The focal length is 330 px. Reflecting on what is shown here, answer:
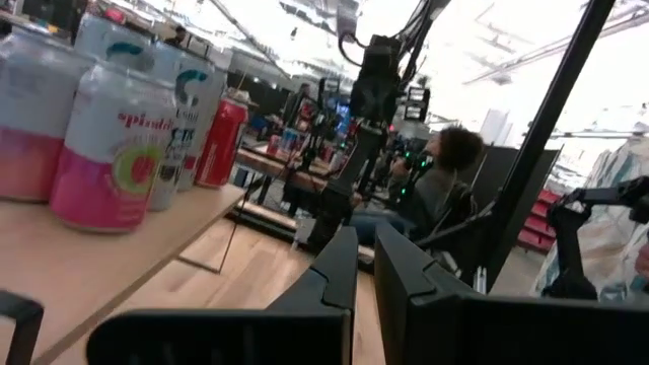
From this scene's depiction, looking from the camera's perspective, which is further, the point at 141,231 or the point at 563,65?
the point at 563,65

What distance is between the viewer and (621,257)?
1976mm

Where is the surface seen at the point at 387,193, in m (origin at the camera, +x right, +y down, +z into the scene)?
(0.413, 0.053, 2.216)

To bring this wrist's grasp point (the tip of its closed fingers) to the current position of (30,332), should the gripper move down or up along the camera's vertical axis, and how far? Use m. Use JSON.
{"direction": "down", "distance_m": 0.037}

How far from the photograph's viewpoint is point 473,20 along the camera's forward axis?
417.4 centimetres

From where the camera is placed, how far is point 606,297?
195.2 centimetres

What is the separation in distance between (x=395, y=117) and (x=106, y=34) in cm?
43.4

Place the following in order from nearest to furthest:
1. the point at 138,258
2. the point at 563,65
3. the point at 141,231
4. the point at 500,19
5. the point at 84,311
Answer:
the point at 84,311 → the point at 138,258 → the point at 141,231 → the point at 563,65 → the point at 500,19

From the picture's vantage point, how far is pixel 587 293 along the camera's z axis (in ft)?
2.453

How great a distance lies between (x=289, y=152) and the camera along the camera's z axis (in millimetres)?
2175

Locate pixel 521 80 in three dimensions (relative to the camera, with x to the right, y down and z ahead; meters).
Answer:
(2.831, -1.518, 4.723)

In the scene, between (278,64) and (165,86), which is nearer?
(165,86)

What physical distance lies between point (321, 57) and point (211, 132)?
17.248 feet

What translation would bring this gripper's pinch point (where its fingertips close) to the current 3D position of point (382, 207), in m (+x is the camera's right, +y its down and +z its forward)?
(0.366, 0.129, 2.093)

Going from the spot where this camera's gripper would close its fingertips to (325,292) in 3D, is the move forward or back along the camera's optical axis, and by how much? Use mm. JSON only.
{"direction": "back", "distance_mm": 47}

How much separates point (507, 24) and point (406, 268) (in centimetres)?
492.7

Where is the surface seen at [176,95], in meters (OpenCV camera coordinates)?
(-0.135, -0.081, 0.296)

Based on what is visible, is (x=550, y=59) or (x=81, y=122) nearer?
(x=81, y=122)

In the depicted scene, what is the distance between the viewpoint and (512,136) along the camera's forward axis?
4699mm

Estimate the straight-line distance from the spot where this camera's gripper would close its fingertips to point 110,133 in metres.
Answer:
0.202

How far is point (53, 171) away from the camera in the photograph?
0.818 feet

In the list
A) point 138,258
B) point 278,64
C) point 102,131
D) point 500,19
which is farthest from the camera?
point 278,64

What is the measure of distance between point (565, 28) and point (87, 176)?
4797mm

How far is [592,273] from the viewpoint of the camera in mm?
2128

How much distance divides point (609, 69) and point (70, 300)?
4957mm

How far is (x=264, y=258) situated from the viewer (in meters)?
0.663

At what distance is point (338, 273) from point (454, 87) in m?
5.575
